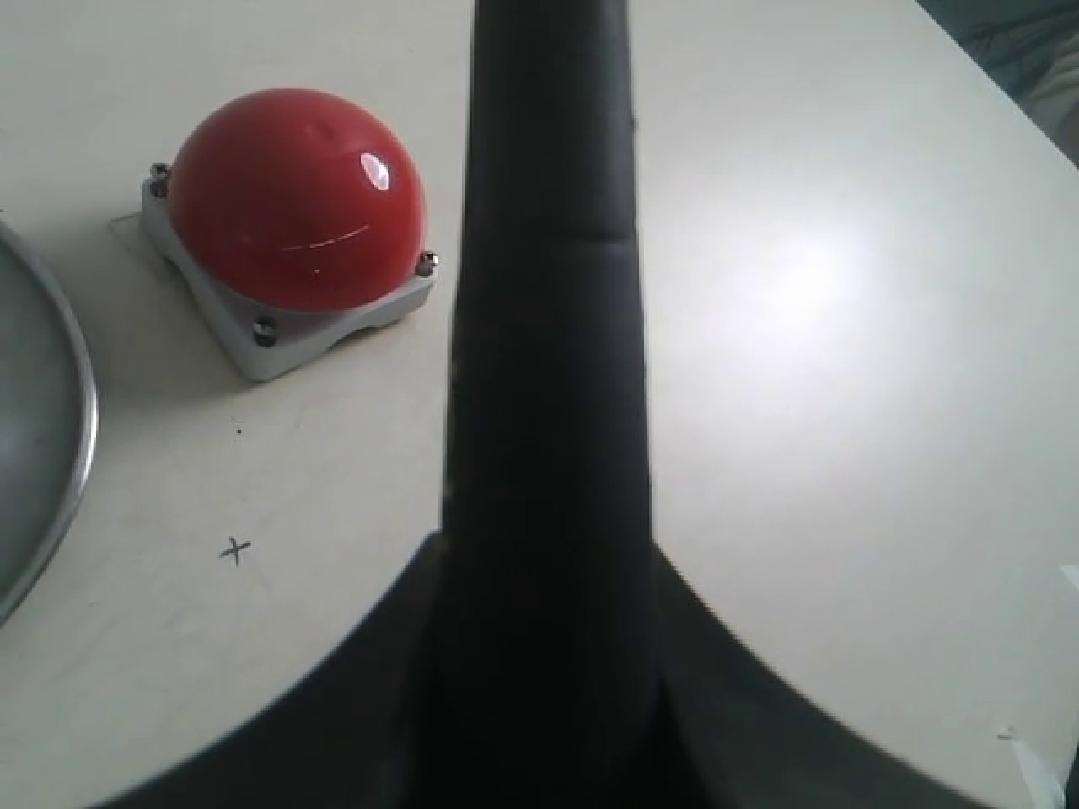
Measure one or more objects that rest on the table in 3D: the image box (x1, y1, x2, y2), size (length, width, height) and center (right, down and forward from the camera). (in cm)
- red dome push button: [142, 89, 437, 381]; [8.4, 8.2, 7.4]; [-8.8, -6.7, 30.6] cm

